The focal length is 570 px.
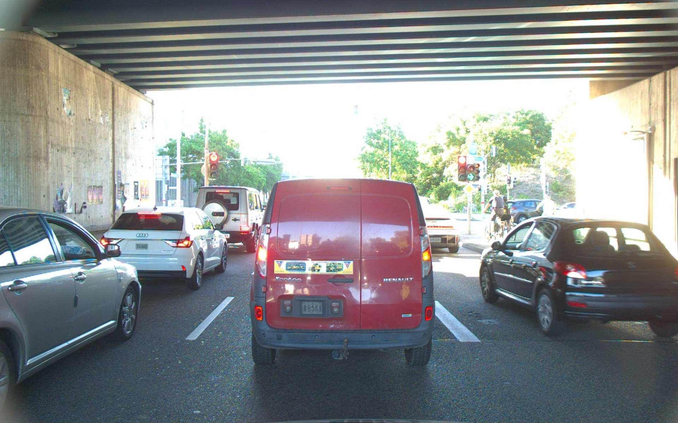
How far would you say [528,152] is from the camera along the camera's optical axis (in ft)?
237

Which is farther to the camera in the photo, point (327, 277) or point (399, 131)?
point (399, 131)

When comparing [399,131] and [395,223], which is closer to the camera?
[395,223]

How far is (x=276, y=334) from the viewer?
5.00 m

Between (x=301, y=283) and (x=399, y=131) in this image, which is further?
(x=399, y=131)

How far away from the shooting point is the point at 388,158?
75.3m

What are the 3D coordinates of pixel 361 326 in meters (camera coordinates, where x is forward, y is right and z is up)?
(5.02, 0.15, -1.00)

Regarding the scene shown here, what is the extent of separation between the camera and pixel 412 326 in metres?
5.16

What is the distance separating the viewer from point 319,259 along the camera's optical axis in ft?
16.6

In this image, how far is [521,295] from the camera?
8.44m

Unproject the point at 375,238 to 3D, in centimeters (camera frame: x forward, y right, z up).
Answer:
(504, 27, -26)

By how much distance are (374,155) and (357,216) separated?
68691 millimetres

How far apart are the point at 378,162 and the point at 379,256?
69.3 m

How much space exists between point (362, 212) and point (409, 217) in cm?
43

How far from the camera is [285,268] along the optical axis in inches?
199

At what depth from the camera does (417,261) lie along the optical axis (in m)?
5.15

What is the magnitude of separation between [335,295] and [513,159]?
68.1 meters

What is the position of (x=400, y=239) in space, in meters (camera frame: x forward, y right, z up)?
(5.11, 0.51, -0.27)

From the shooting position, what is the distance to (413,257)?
202 inches

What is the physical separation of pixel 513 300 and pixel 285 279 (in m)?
4.79

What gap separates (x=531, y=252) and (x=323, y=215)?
3.94m
